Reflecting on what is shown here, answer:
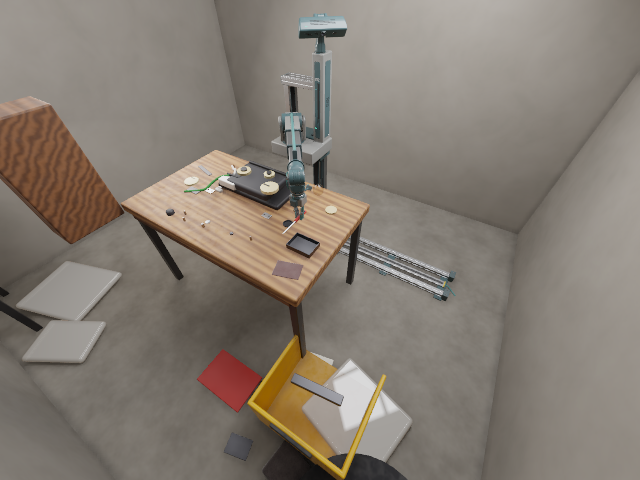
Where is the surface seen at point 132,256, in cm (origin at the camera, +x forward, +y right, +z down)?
(236.6, -163.7, 14.4)

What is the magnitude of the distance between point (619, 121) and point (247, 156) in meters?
3.355

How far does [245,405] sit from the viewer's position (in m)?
1.575

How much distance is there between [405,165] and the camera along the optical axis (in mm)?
2704

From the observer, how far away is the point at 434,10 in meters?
1.874

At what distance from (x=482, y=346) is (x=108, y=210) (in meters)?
2.504

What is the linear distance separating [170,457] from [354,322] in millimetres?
1272

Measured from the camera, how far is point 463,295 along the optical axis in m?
2.082

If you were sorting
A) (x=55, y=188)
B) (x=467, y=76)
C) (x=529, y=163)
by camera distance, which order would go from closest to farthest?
(x=55, y=188), (x=467, y=76), (x=529, y=163)

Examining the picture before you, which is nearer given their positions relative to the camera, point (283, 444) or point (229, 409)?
point (283, 444)

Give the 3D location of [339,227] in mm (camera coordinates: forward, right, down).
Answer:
(1480, 107, -68)

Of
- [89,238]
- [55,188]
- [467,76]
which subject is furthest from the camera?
[89,238]

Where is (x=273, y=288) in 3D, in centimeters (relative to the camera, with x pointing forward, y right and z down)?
(121.2, -20.8, 21.7)

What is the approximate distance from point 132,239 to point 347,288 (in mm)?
2026

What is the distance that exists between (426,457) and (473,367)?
612mm

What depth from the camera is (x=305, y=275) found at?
1.257m

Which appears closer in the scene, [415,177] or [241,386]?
[241,386]

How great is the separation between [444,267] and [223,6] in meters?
3.248

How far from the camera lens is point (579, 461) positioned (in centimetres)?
84.1

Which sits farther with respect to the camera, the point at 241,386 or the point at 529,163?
the point at 529,163

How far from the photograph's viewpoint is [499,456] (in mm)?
1276

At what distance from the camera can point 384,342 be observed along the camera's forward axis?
1830 millimetres

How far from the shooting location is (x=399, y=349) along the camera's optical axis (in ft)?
5.896
